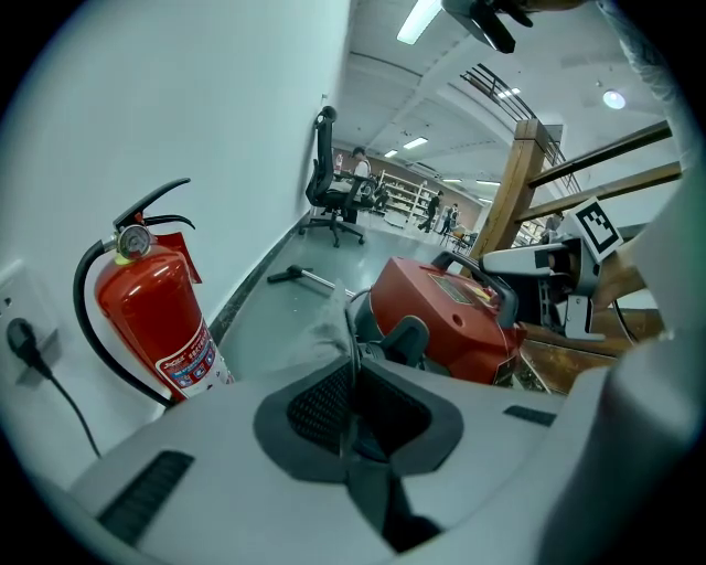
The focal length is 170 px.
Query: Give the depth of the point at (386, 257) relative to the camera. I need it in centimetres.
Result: ~155.5 centimetres
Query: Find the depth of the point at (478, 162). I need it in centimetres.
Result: ~335.8 centimetres
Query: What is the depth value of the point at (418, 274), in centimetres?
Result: ~18.7 centimetres
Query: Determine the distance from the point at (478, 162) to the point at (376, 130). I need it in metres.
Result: ~2.982 metres
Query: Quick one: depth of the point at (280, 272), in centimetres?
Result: ~87.8 centimetres
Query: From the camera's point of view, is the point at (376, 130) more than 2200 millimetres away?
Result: yep
